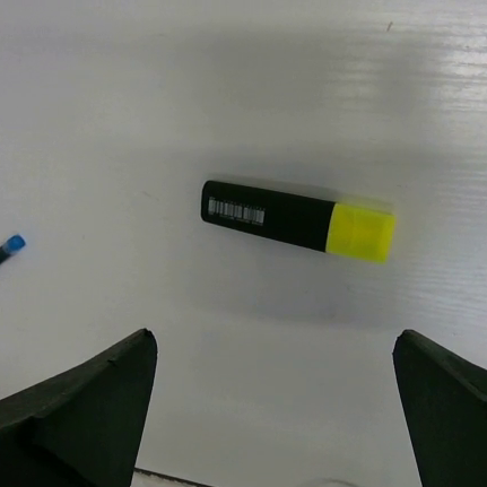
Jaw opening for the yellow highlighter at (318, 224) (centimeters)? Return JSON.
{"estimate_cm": 2.5}
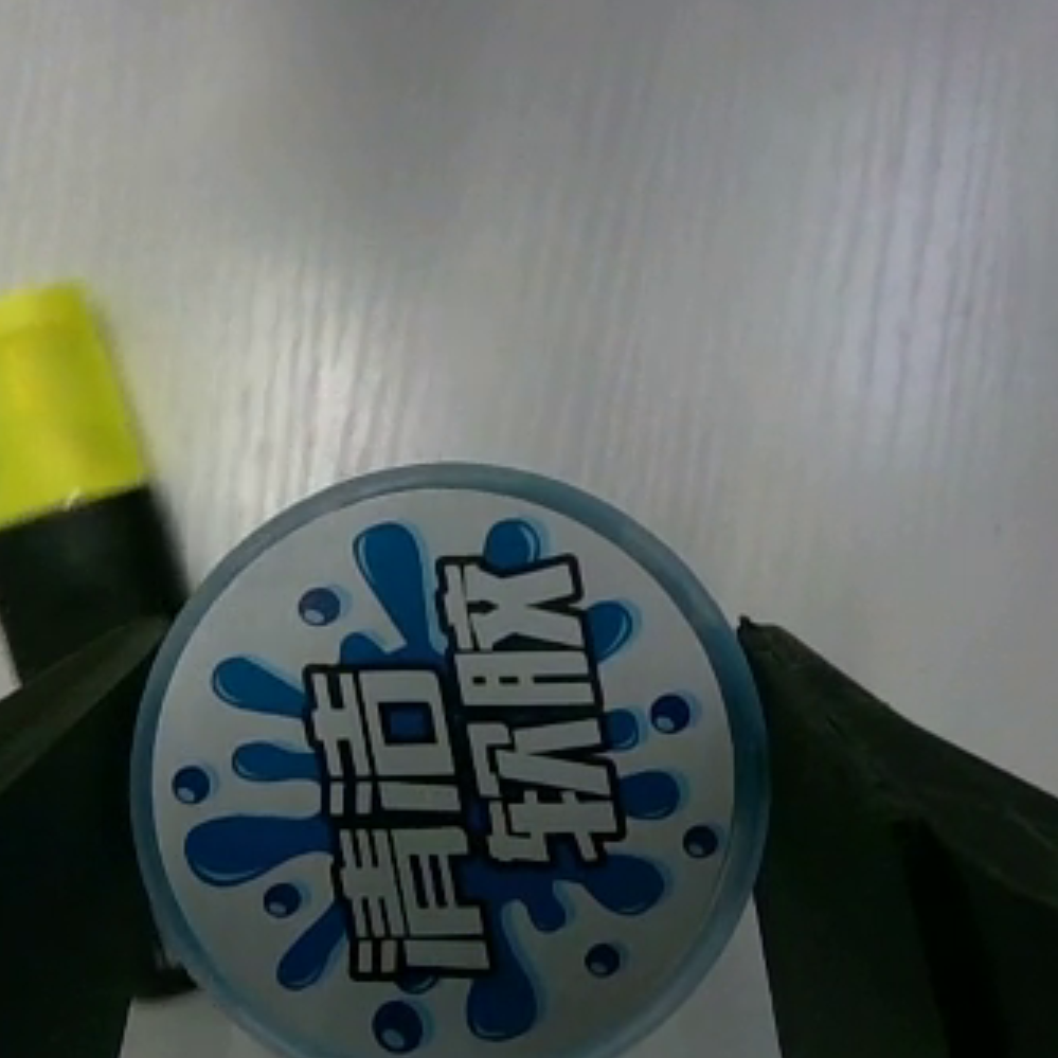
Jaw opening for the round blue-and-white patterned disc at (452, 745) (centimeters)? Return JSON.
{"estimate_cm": 6.1}
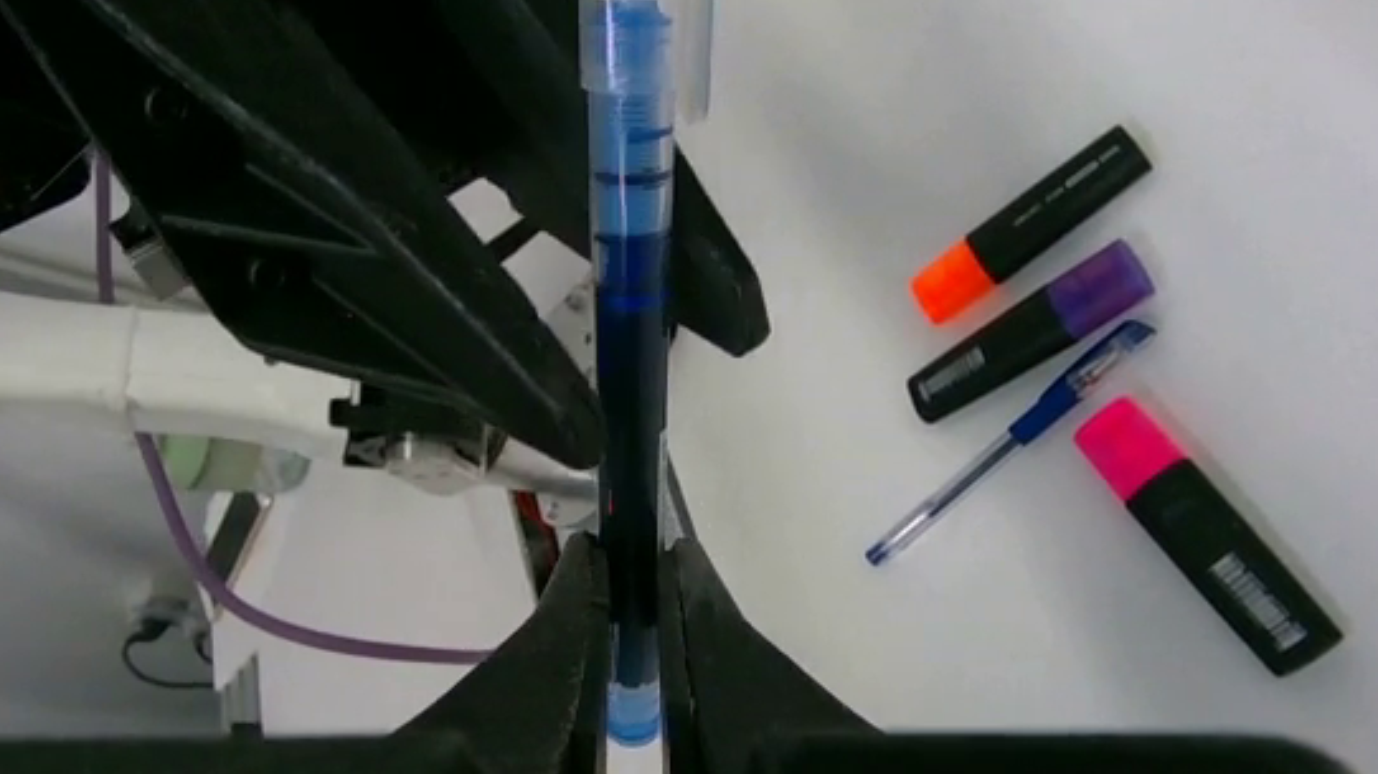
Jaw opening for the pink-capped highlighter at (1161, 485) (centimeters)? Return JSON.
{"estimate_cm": 2.5}
